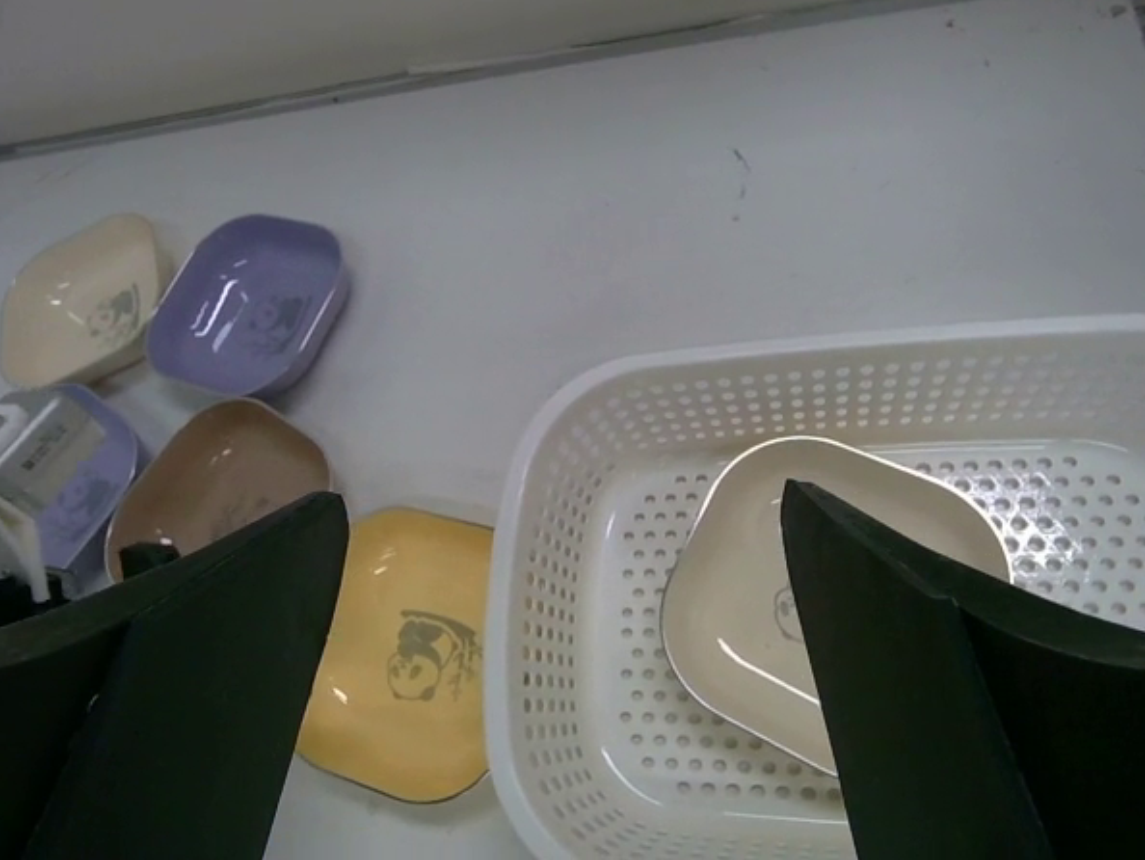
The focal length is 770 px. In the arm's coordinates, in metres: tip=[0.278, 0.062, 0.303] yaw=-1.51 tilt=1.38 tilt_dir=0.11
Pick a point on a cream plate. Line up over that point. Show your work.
Cream plate: at (733, 641)
Where the gripper would land: (717, 692)
Error right in the image ≈ 0.010 m
Error up in the image ≈ 0.025 m
Image right, in the arm's axes = (cos(yaw), sin(yaw)) = (cos(-1.51), sin(-1.51)) = (0.061, -0.998)
Image up, in the arm's axes = (-sin(yaw), cos(yaw)) = (0.998, 0.061)
Move = error right × image right + error up × image up = 0.010 × (0.061, -0.998) + 0.025 × (0.998, 0.061) = (0.026, -0.008) m
Goal = tip + move = (0.278, 0.062) + (0.026, -0.008) = (0.304, 0.054) m
Distance to move = √(0.026² + (-0.008)²) = 0.027 m
Lined up already (within 0.02 m)? 0.027 ≥ 0.02, so no
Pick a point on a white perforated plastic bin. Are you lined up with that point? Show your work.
White perforated plastic bin: at (1063, 423)
Where the gripper would land: (717, 692)
Error right in the image ≈ 0.188 m
Error up in the image ≈ 0.121 m
Image right, in the arm's axes = (cos(yaw), sin(yaw)) = (cos(-1.51), sin(-1.51)) = (0.061, -0.998)
Image up, in the arm's axes = (-sin(yaw), cos(yaw)) = (0.998, 0.061)
Move = error right × image right + error up × image up = 0.188 × (0.061, -0.998) + 0.121 × (0.998, 0.061) = (0.132, -0.180) m
Goal = tip + move = (0.278, 0.062) + (0.132, -0.180) = (0.410, -0.118) m
Distance to move = √(0.132² + (-0.180)²) = 0.223 m
Lined up (within 0.02 m)? 0.223 ≥ 0.02, so no
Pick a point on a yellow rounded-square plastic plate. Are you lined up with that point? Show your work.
Yellow rounded-square plastic plate: at (396, 708)
Where the gripper would land: (717, 692)
Error right in the image ≈ -0.182 m
Error up in the image ≈ 0.001 m
Image right, in the arm's axes = (cos(yaw), sin(yaw)) = (cos(-1.51), sin(-1.51)) = (0.061, -0.998)
Image up, in the arm's axes = (-sin(yaw), cos(yaw)) = (0.998, 0.061)
Move = error right × image right + error up × image up = -0.182 × (0.061, -0.998) + 0.001 × (0.998, 0.061) = (-0.010, 0.182) m
Goal = tip + move = (0.278, 0.062) + (-0.010, 0.182) = (0.268, 0.244) m
Distance to move = √((-0.010)² + 0.182²) = 0.182 m
Lined up (within 0.02 m)? 0.182 ≥ 0.02, so no
